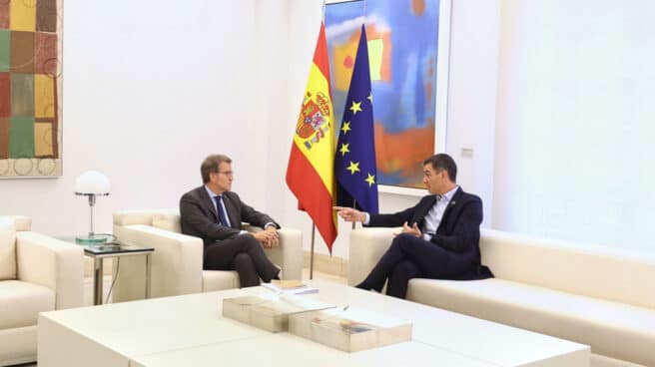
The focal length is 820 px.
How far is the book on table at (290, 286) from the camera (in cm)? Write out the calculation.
Edge pixels: (261, 285), (318, 288)
Real span ≈ 32.2 cm
Apparent span = sqrt((318 - 261)^2 + (288 - 285)^2) = 57 px
Depth = focal length * real span / apparent span = 820 * 32.2 / 57 = 463.2 cm
